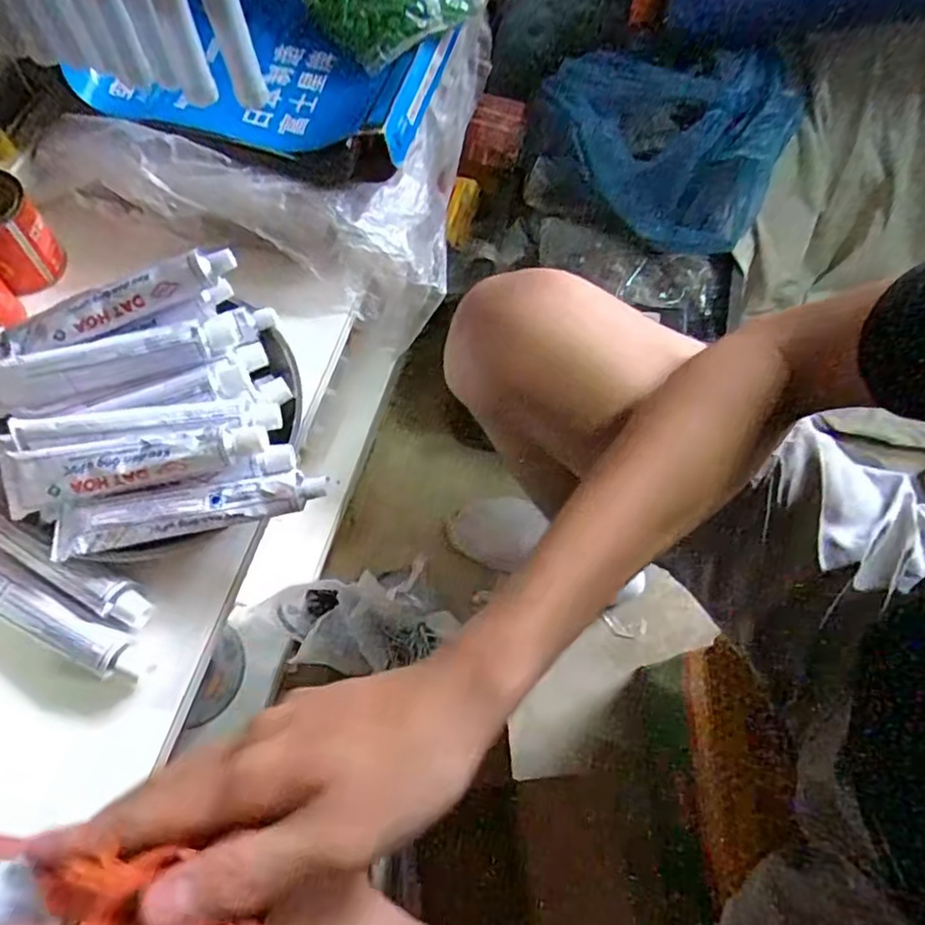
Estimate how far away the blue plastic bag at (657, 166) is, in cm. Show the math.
Edge pixels: (540, 123), (801, 122)
Real size ≈ 29.9 cm
Size in pixels = √((801 - 540)² + (123 - 122)²) = 261 px
Focal length ≈ 630 px
Distance from the camera = focal length × real size / size in pixels = 630 × 29.9 / 261 = 72.2 cm
